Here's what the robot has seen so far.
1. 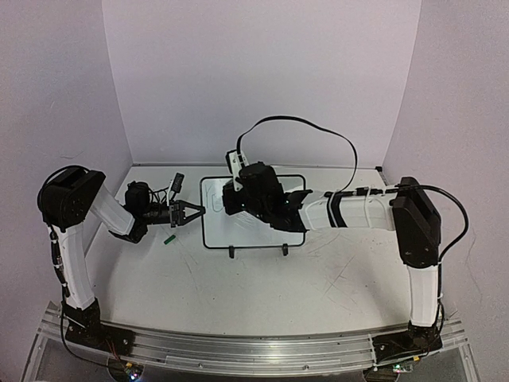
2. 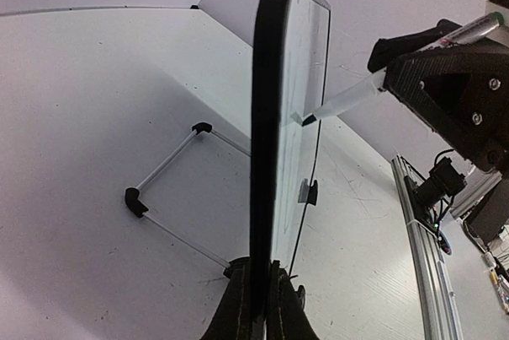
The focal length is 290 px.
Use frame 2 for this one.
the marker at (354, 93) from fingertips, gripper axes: right by 0.04 m, up by 0.05 m, forward by 0.06 m
